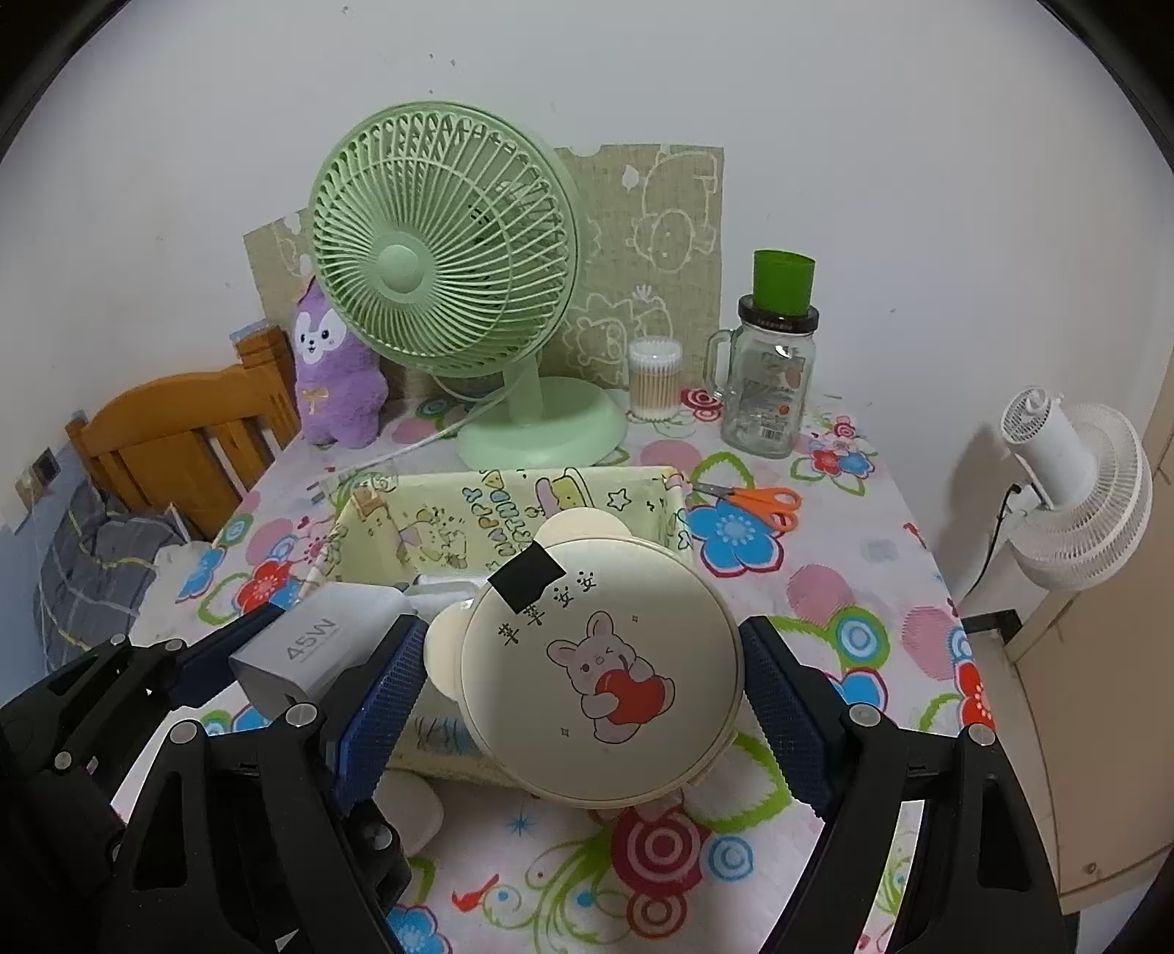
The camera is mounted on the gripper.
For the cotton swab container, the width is 2.0 in.
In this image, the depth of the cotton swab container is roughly 16.9 in.
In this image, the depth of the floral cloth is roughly 11.3 in.
